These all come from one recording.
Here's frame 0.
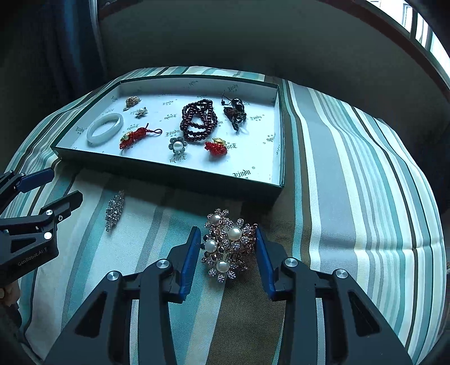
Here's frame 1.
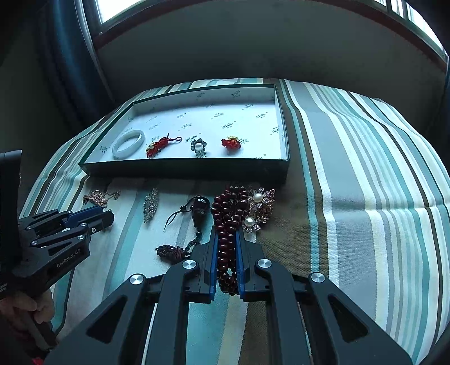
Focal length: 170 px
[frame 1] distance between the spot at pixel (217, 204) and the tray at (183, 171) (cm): 8.4
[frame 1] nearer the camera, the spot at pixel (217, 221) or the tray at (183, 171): spot at pixel (217, 221)
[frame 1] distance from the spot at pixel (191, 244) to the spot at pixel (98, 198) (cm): 17.4
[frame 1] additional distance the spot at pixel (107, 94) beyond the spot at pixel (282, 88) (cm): 29.9
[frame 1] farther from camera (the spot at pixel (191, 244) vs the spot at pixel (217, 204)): spot at pixel (191, 244)
